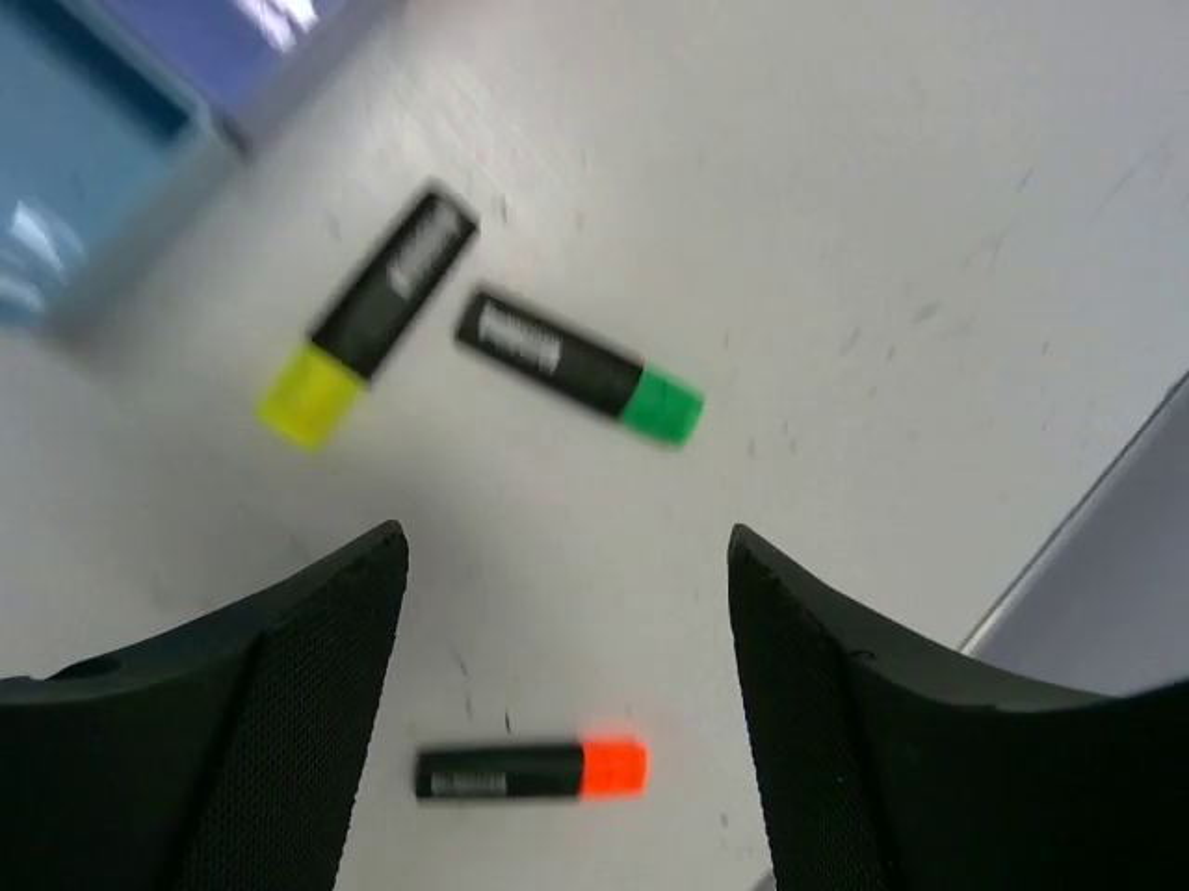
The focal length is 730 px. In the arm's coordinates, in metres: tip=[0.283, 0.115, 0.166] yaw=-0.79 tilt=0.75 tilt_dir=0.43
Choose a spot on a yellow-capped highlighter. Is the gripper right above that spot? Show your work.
Yellow-capped highlighter: pixel (344, 353)
Going straight down, the gripper lands at: (461, 427)
Error right in the image: about -0.043 m
Error up in the image: about 0.030 m
Image right, in the arm's axes = (cos(yaw), sin(yaw)) = (cos(-0.79), sin(-0.79)) = (0.704, -0.710)
Image up, in the arm's axes = (-sin(yaw), cos(yaw)) = (0.710, 0.704)
Move = error right * image right + error up * image up = -0.043 * (0.704, -0.710) + 0.030 * (0.710, 0.704) = (-0.009, 0.052) m
Target = tip + move = (0.283, 0.115) + (-0.009, 0.052) = (0.274, 0.167) m
Distance to move = sqrt((-0.009)^2 + 0.052^2) = 0.053 m
Lined up (within 0.02 m)? 0.053 >= 0.02, so no
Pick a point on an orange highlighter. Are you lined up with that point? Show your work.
Orange highlighter: pixel (584, 769)
Going straight down, the gripper lands at: (461, 427)
Error right in the image: about 0.051 m
Error up in the image: about -0.160 m
Image right, in the arm's axes = (cos(yaw), sin(yaw)) = (cos(-0.79), sin(-0.79)) = (0.704, -0.710)
Image up, in the arm's axes = (-sin(yaw), cos(yaw)) = (0.710, 0.704)
Move = error right * image right + error up * image up = 0.051 * (0.704, -0.710) + (-0.160) * (0.710, 0.704) = (-0.078, -0.149) m
Target = tip + move = (0.283, 0.115) + (-0.078, -0.149) = (0.205, -0.034) m
Distance to move = sqrt((-0.078)^2 + (-0.149)^2) = 0.168 m
Lined up (within 0.02 m)? 0.168 >= 0.02, so no
